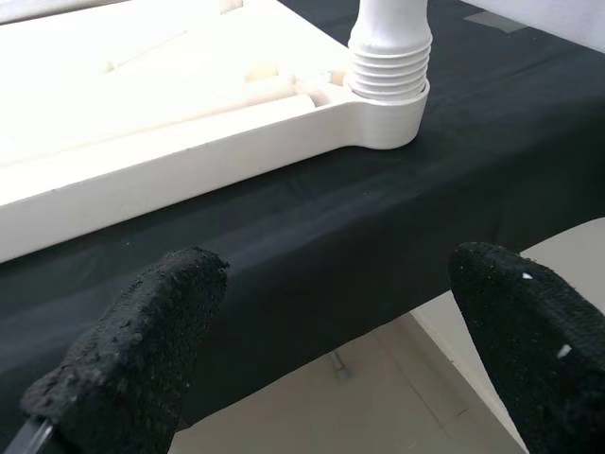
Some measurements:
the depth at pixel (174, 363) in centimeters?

Approximately 7.2 cm.

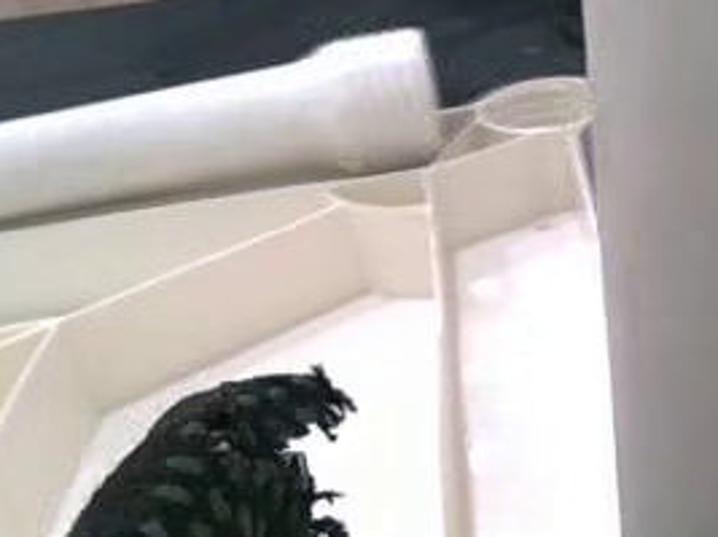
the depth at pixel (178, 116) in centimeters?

Approximately 33.6 cm.

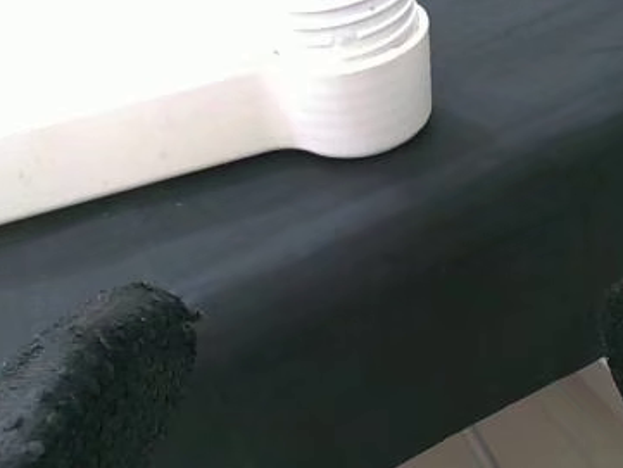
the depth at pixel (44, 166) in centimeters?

Approximately 24.2 cm.

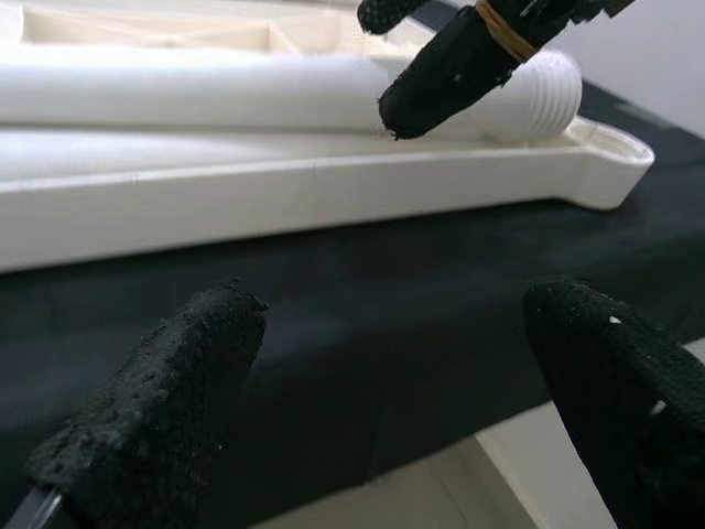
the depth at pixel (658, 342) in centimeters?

Approximately 6.9 cm.

